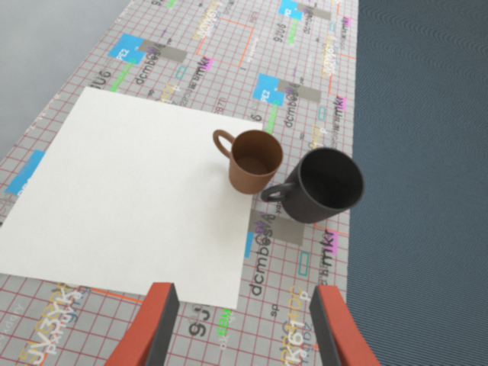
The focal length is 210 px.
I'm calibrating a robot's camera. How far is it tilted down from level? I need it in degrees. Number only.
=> 67
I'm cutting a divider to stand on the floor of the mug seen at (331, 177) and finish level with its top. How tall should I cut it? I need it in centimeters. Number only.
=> 8.4
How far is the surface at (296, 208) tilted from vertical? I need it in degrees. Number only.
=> 1
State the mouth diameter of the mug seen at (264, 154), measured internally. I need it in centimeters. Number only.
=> 6.8
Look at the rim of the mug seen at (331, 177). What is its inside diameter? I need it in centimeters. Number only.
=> 8.5
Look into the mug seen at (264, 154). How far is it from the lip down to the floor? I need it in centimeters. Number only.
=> 7.4
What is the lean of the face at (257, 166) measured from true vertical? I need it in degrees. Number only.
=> 89
